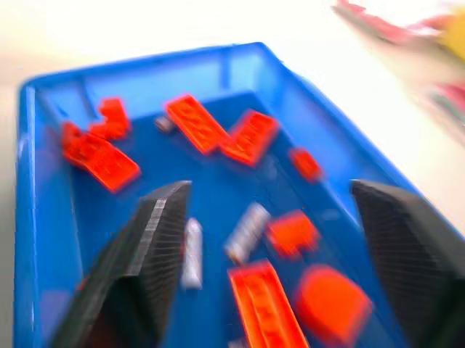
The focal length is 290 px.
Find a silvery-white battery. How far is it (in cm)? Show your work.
Pixel: (241, 243)
Endpoints: (236, 226), (259, 240)
Size in the image = sqrt((259 - 236)^2 + (240 - 226)^2) = 27 px
True size: about 1.9 cm
Distance from the camera = focal length * true size / size in the image = 290 * 1.9 / 27 = 20.4 cm
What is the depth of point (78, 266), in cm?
17.8
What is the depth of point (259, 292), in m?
0.17
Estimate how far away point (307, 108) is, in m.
0.25
